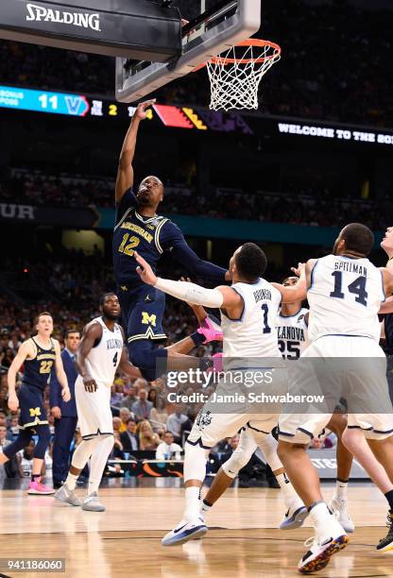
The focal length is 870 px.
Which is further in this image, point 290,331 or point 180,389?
point 180,389

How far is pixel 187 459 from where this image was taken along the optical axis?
6.11 m

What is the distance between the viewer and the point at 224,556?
578 cm

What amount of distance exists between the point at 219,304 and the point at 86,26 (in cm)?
218

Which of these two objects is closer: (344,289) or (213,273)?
(344,289)

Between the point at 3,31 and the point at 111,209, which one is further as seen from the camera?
the point at 111,209

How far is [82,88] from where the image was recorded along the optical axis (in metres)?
26.9

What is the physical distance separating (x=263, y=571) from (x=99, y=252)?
2431cm

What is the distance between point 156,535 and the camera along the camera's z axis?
22.5ft

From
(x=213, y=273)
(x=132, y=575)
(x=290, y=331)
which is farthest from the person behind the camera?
(x=290, y=331)

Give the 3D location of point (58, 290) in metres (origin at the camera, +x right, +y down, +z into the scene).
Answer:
(-4.13, 0.04, 25.88)

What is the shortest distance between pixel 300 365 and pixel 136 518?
134 inches

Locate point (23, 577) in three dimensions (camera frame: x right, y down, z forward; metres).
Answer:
(-0.95, 1.59, 4.77)

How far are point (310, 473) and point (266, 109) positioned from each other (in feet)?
80.4

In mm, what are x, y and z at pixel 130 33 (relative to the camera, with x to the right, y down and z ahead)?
(-475, -1850, 6277)

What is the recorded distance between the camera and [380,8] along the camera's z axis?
35281 mm

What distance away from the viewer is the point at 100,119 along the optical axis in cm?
2655

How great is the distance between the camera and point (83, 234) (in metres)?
31.4

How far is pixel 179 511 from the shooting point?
9172 mm

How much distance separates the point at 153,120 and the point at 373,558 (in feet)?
70.9

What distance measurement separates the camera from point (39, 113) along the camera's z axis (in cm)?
2594

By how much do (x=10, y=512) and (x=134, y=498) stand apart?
239 cm

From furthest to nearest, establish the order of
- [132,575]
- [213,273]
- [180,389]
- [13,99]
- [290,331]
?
[13,99] > [180,389] > [290,331] > [213,273] > [132,575]
